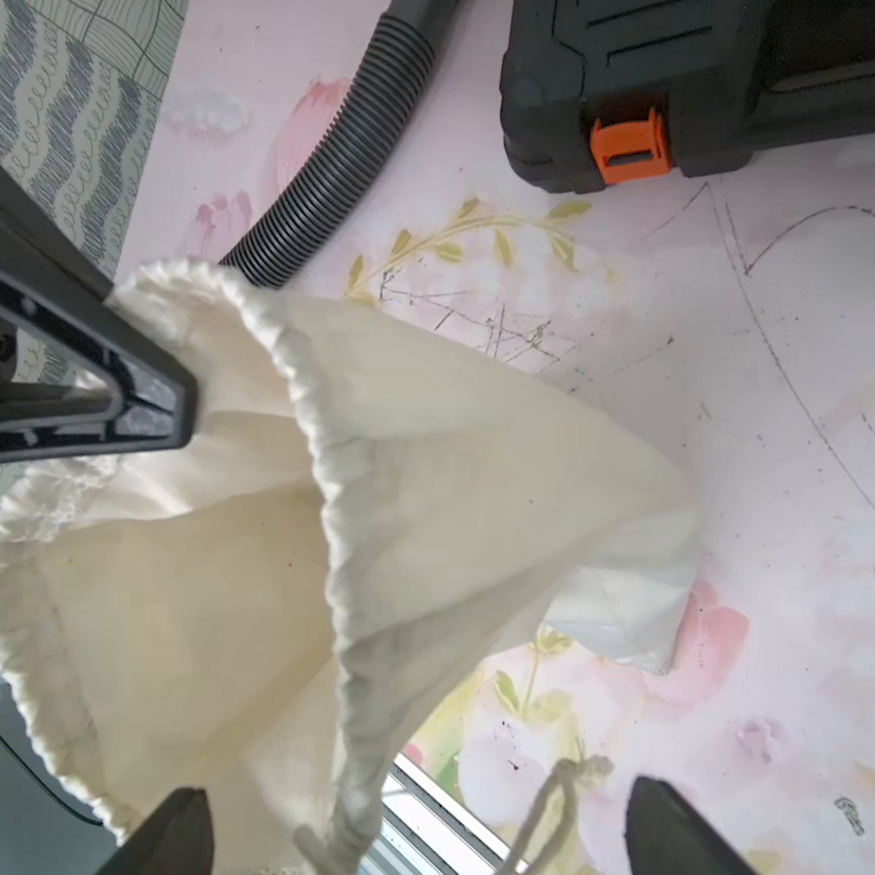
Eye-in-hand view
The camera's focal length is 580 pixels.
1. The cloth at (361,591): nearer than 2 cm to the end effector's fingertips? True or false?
false
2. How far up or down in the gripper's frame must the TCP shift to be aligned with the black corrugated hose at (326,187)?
up by 8.1 cm
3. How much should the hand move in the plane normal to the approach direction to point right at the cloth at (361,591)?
left by 0.9 cm / up by 3.3 cm
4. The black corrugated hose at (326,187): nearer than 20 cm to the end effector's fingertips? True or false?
false
